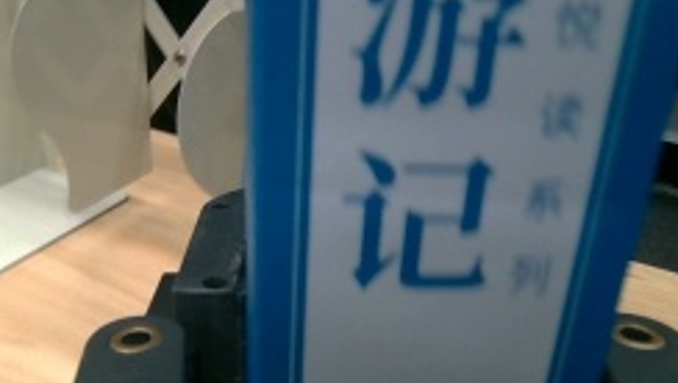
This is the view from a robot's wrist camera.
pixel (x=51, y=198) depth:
0.400m
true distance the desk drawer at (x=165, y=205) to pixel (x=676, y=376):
Not found
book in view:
Yes
